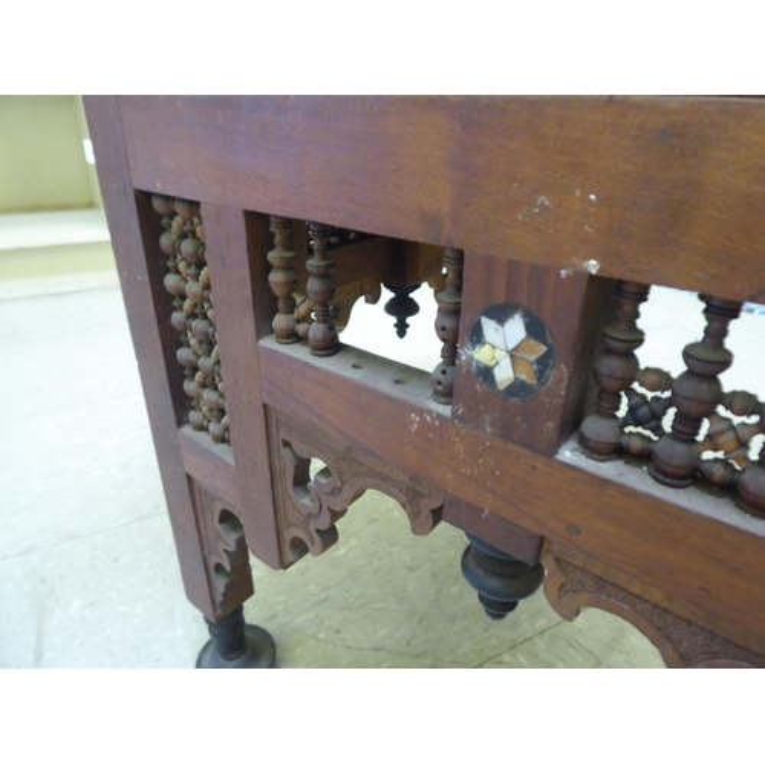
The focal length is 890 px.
[request] Measure longest side of the turned wood spindle @ (695, 397).
[reply] 0.076 metres.
[request] How broad is the mother-of-pearl inlay star?
[reply] 0.033 metres.
[request] Check whether the geometric inlay medallion measures more than 0.023 metres from side to side.
[reply] Yes.
[request] Measure the width of the turned wood spindle @ (695, 397) from the image.
[reply] 0.019 metres.
